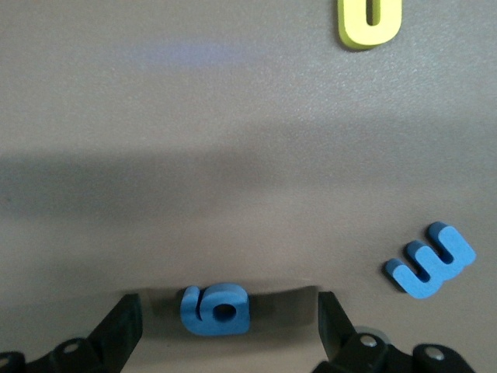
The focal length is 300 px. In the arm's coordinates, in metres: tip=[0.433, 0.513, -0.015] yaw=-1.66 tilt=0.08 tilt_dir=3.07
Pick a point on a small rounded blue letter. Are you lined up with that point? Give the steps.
Small rounded blue letter: pixel (216, 311)
Spot straight below the gripper: (230, 297)
Offset right in the image ~ -0.006 m
Offset up in the image ~ 0.002 m
Image right, in the arm's axes = (cos(yaw), sin(yaw)) = (cos(-1.66), sin(-1.66)) = (-0.089, -0.996)
Image up, in the arm's axes = (-sin(yaw), cos(yaw)) = (0.996, -0.089)
Move = offset right * image right + offset up * image up = -0.006 * (-0.089, -0.996) + 0.002 * (0.996, -0.089) = (0.003, 0.006) m
Goal = tip + move = (0.433, 0.513) + (0.003, 0.006) = (0.436, 0.519) m
Length of the move = sqrt(0.003**2 + 0.006**2) = 0.007 m
Lined up (within 0.02 m)? 0.007 < 0.02, so yes
